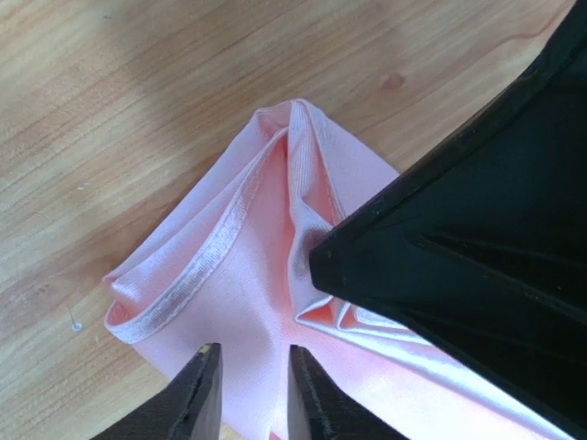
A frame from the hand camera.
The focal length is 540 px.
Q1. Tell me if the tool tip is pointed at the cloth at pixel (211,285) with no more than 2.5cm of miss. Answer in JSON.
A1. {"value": true}

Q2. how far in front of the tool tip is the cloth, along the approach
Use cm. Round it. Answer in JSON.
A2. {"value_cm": 3}

